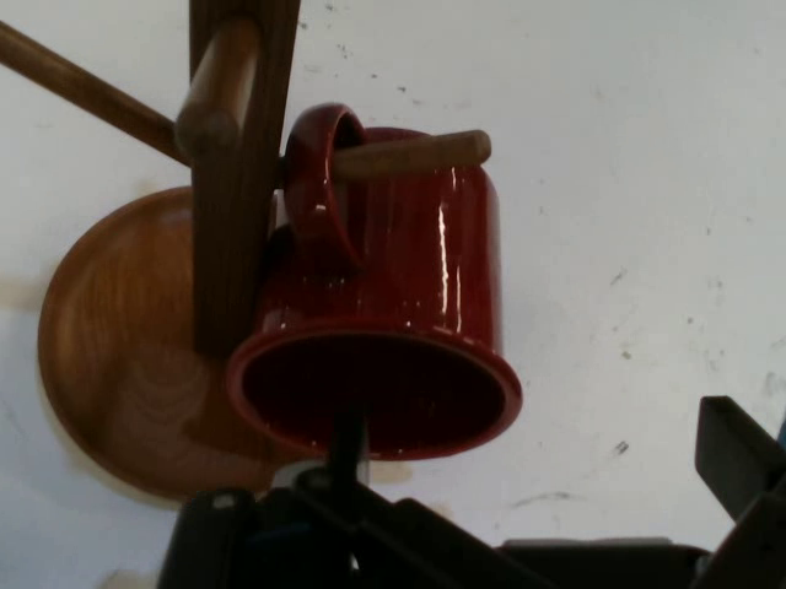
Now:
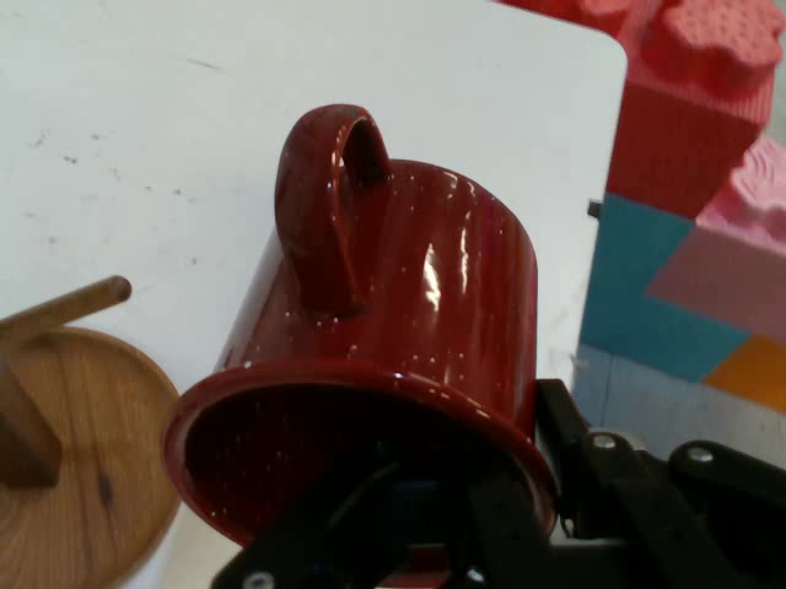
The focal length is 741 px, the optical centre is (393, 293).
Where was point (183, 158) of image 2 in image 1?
[416, 57]
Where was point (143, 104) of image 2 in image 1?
out of view
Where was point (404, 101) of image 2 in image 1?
[653, 61]
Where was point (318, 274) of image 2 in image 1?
moved
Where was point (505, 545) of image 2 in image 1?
on the gripper
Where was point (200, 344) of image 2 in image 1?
hidden
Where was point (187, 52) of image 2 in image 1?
out of view
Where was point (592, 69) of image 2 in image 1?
out of view
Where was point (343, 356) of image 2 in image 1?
moved
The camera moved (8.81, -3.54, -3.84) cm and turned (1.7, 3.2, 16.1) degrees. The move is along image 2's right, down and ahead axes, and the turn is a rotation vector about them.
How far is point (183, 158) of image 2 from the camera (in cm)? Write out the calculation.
Match in image 1: (416, 57)
Lens distortion: small
With the camera's turn undone = (416, 57) rotated by (-1.7, -3.2, -16.1) degrees = (312, 89)
Disparity in x = 312 - 183 = 129 px
Pixels from centre = 312 - 393 = -81 px
Depth = (focal length × move right - pixels from centre × move ahead) / disparity = (741 × 8.81 - (-81) × (-3.84)) / 129 = (6528.21 - 311.04) / 129 = 6217.17 / 129 = 48.2 cm
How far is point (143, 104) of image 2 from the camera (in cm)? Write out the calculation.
Match in image 1: out of view, so can't triangulate
Estimated depth ≈ 51.0 cm
